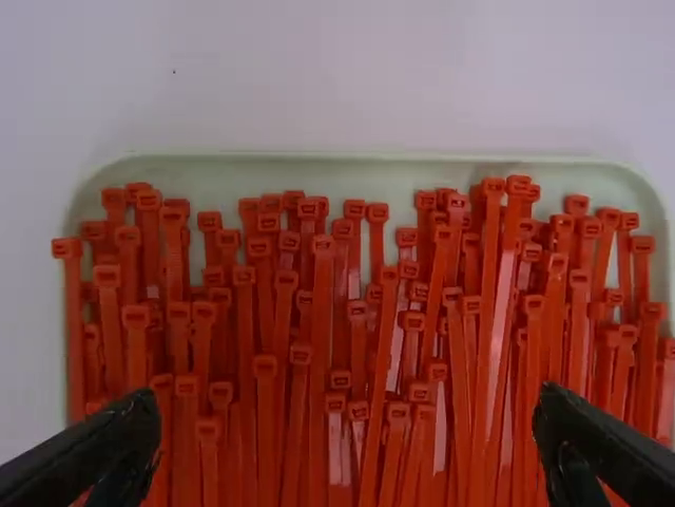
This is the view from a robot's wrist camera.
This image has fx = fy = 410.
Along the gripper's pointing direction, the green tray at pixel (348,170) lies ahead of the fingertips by 0.110 meters.
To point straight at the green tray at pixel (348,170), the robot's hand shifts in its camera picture up.
